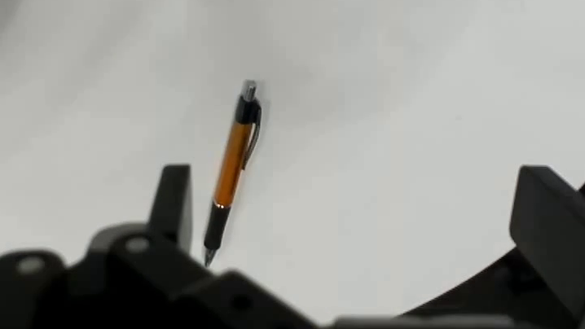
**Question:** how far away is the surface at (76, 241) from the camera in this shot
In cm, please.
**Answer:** 40.8

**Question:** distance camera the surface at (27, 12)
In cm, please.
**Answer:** 32.1

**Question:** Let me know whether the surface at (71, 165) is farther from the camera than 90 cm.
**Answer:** no

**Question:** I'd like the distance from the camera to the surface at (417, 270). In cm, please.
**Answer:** 45.4

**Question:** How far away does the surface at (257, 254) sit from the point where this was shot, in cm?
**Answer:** 43.1

